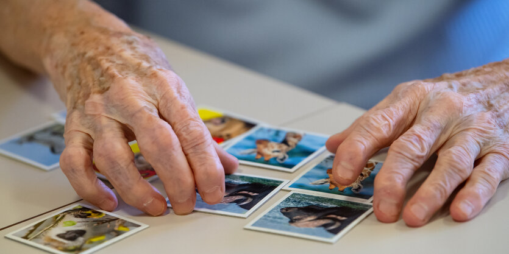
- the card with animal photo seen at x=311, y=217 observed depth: 17.6 inches
